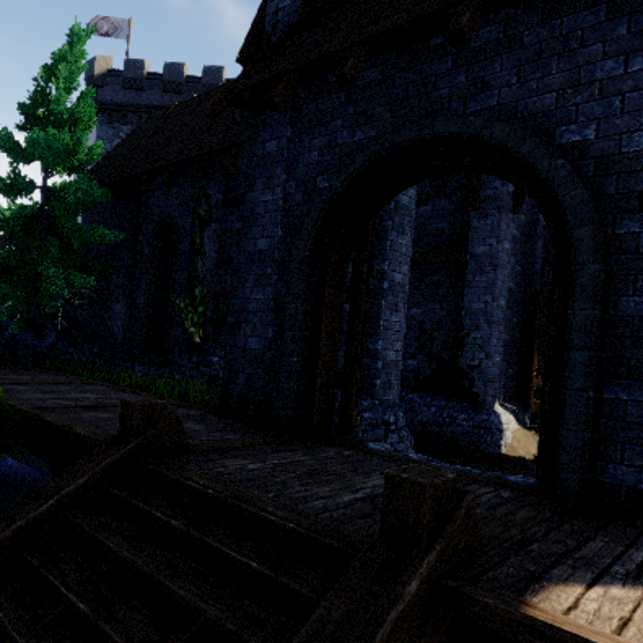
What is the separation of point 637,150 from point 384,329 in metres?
5.39

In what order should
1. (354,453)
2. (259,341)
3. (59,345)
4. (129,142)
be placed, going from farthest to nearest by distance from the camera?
(129,142) → (59,345) → (259,341) → (354,453)

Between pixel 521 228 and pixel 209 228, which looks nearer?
pixel 209 228

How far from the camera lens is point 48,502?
13.6 feet

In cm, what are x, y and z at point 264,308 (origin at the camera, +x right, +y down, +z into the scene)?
(-87, -18, 765)

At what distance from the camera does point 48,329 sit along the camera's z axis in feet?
42.9

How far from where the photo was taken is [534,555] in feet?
12.1

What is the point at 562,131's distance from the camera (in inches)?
217

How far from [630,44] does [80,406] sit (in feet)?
25.3

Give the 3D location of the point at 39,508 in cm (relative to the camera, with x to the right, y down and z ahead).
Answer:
(-238, 159, 407)

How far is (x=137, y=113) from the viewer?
3253cm

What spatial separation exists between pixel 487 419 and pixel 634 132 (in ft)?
31.8

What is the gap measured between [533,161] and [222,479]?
422cm

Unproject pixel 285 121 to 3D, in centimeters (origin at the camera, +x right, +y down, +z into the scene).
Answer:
(-56, -295, 774)

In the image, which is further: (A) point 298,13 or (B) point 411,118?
(A) point 298,13

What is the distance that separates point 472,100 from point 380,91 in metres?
1.27

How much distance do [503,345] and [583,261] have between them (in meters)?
11.0

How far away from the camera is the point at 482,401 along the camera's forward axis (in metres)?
14.1

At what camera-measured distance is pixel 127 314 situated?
15.2 metres

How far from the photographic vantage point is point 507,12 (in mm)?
5970

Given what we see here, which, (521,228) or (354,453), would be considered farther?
(521,228)

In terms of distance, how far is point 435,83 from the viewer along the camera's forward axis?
6.39m

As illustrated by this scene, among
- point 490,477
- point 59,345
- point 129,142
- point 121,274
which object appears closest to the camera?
point 490,477
